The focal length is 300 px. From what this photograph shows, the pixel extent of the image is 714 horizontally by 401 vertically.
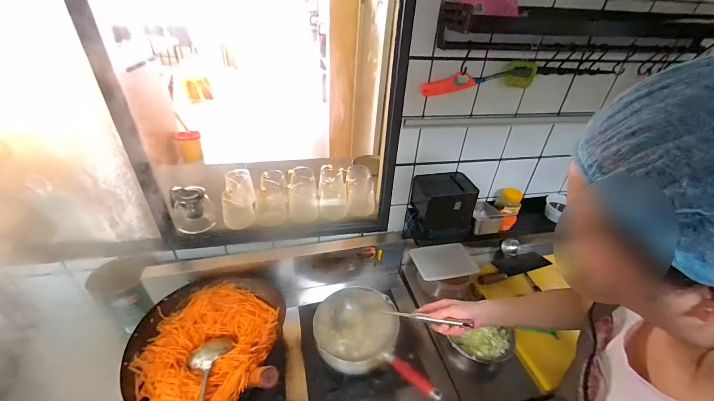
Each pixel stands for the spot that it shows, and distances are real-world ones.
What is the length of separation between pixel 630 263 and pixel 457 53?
0.628 meters

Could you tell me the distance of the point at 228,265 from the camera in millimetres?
978

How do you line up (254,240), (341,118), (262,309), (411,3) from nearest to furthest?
(411,3) < (262,309) < (254,240) < (341,118)

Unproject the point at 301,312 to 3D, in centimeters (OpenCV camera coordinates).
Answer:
(-16.7, 34.0, 92.1)

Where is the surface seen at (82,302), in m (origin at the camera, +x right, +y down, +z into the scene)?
(-0.705, 0.262, 0.781)

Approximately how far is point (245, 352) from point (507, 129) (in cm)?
92.7

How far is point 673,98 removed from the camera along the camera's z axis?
210 millimetres

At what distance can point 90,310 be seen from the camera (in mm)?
784

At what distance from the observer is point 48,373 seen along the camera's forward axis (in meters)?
0.707

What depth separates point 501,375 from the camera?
798 mm

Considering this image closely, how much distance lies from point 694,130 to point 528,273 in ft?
3.104

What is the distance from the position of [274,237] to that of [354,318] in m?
0.406

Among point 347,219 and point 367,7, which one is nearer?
point 347,219

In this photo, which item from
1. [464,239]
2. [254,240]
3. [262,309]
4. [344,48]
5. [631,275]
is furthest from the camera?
[344,48]

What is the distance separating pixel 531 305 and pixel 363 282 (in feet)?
1.684

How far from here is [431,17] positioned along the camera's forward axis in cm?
71.2

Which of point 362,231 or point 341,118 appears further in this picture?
point 341,118

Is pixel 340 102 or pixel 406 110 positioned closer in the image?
pixel 406 110

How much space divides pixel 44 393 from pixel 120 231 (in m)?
0.387

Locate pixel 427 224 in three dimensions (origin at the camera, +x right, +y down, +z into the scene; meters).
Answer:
(0.209, 0.073, 0.908)

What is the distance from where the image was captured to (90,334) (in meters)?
0.768

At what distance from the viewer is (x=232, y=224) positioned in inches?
38.79

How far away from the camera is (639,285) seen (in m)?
0.260
